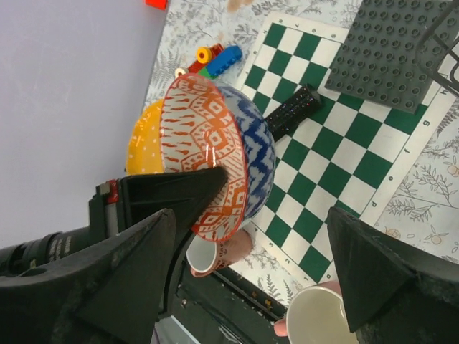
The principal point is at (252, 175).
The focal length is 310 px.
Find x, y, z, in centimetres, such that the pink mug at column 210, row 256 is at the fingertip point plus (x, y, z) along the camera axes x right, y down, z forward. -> (-5.9, 9.6, 29.0)
